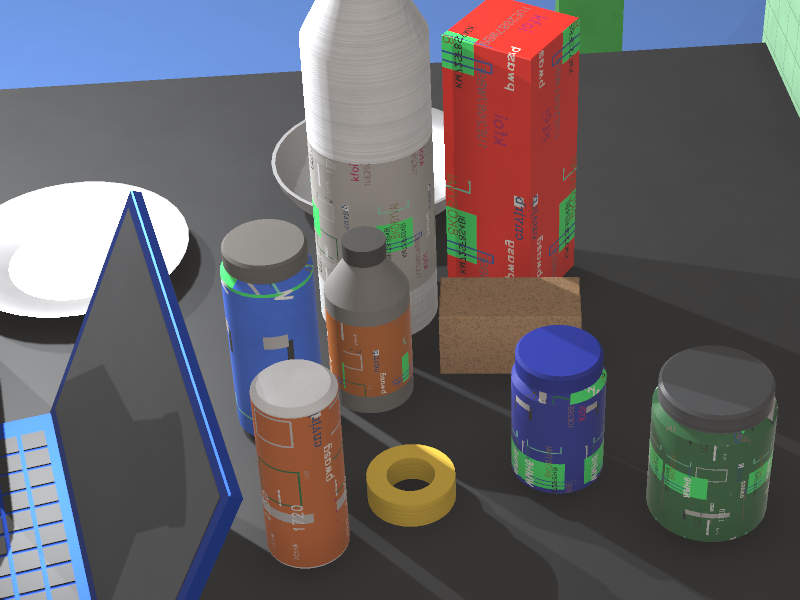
Between the jar seen at (711, 443) and the box seen at (510, 140), the distance is 0.29 m.
The plate seen at (71, 244) and point (221, 31) are 1.98 m apart.
The picture puts point (685, 380) at a depth of 1.08 m.
